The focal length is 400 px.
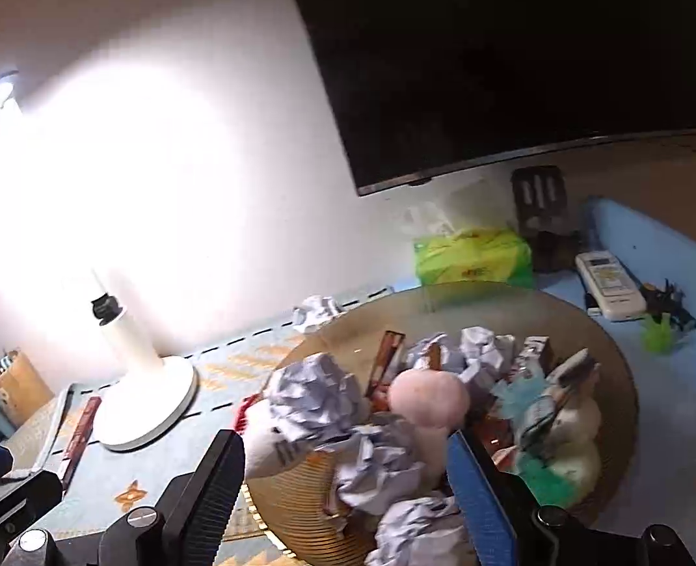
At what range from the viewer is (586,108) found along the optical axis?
1.149 feet

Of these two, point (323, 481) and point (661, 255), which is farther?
point (661, 255)

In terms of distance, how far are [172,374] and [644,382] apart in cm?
52.4

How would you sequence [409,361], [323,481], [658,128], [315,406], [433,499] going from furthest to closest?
[658,128] → [409,361] → [323,481] → [315,406] → [433,499]

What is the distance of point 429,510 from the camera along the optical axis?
6.71 inches

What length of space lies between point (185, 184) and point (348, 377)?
34.4cm

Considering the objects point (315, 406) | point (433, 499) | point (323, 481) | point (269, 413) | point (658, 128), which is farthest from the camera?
point (658, 128)

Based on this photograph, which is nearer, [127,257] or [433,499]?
[433,499]

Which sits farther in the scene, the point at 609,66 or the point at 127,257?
the point at 127,257

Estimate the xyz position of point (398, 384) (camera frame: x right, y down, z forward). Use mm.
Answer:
(34, 67, 258)

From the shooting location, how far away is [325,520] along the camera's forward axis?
0.223m

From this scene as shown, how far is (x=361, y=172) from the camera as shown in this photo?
365mm

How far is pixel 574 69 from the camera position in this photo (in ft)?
1.083

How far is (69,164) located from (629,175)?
29.96 inches

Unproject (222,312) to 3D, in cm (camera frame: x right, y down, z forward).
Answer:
(-17.0, 3.8, 52.4)

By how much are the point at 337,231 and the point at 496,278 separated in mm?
200

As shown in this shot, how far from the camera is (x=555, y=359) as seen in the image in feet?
0.894

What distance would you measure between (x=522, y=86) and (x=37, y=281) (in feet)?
2.157

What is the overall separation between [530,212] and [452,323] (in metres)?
0.206

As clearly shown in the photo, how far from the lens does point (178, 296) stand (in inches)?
19.85

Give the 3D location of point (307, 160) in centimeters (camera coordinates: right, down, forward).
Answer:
(-4.6, -14.5, 45.7)

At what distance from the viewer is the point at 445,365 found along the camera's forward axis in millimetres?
297

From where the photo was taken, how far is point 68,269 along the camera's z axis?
1.515 feet
